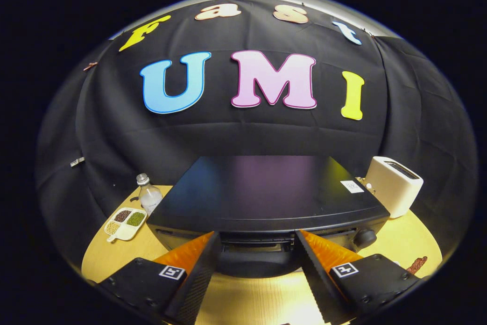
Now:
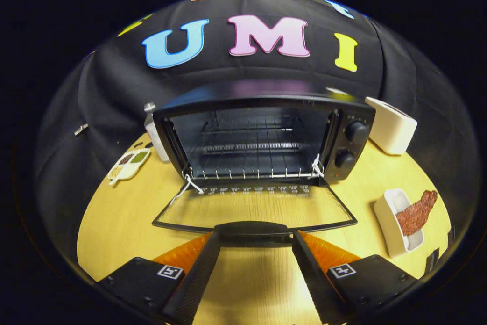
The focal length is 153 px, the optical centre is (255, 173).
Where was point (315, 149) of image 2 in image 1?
hidden
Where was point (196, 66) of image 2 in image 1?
[196, 116]
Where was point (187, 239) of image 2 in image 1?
hidden
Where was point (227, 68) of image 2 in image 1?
[229, 123]
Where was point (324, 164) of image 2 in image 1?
hidden
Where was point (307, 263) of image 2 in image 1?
on the gripper
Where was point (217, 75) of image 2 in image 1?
[218, 130]
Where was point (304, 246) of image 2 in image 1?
on the gripper
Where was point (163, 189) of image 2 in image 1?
hidden
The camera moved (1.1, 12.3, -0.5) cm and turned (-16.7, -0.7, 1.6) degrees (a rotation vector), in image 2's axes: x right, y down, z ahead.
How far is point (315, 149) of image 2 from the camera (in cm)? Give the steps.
In image 1: hidden, so can't triangulate
Depth: about 25.9 cm
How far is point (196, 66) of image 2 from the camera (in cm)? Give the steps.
In image 1: (196, 116)
Lens distortion: too large to triangulate
Depth: about 45.9 cm
